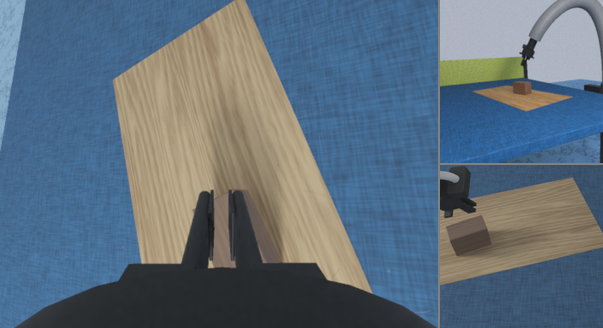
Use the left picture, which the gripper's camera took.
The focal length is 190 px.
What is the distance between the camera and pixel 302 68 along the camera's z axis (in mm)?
249

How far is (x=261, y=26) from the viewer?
0.280 m

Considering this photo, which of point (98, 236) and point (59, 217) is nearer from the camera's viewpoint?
point (98, 236)

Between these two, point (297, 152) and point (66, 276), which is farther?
point (66, 276)

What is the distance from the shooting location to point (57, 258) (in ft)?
1.200

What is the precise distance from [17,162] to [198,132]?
510 millimetres

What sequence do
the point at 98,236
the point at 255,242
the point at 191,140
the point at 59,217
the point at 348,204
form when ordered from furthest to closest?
the point at 59,217 > the point at 98,236 > the point at 191,140 > the point at 348,204 > the point at 255,242

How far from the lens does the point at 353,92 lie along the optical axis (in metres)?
0.223

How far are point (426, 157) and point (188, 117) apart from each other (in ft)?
0.953

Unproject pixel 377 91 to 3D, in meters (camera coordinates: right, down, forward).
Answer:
(0.181, -0.082, 0.214)

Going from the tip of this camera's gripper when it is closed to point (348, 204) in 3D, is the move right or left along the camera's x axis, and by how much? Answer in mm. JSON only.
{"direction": "right", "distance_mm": 142}

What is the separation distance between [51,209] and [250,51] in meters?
0.492

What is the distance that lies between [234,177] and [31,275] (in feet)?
1.570

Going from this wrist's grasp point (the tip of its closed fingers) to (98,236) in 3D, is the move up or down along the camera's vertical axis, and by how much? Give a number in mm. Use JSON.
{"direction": "down", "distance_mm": 106}

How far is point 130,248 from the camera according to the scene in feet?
1.006

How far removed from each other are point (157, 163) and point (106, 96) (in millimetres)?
202

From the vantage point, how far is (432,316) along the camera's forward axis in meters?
0.173

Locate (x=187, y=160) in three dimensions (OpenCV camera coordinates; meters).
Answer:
(-0.048, -0.005, 0.290)

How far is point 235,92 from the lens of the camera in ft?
0.911

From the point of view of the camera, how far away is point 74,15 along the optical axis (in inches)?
18.74

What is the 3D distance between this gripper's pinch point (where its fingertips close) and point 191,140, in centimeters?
21.2

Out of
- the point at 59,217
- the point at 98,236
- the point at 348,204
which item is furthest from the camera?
the point at 59,217

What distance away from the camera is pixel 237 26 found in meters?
0.294

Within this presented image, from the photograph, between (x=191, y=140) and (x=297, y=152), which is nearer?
(x=297, y=152)

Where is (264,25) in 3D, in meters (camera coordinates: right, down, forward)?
(0.068, -0.206, 0.278)

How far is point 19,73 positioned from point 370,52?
0.826 metres

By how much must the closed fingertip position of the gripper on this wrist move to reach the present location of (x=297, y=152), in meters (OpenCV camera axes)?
(0.098, -0.038, 0.139)
